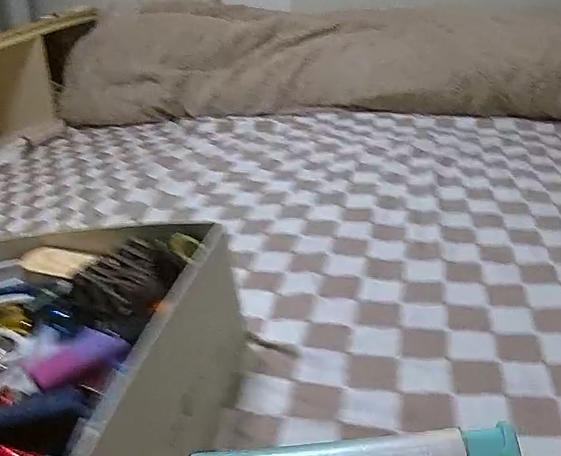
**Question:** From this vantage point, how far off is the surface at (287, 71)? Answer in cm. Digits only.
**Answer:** 104.9

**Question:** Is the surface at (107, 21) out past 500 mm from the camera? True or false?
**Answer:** True

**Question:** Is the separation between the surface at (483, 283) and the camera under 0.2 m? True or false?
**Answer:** False

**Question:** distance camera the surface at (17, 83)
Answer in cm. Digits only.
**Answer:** 118.7

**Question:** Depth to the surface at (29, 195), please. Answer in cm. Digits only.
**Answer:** 83.1

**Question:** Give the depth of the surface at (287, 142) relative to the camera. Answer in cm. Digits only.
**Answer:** 85.6

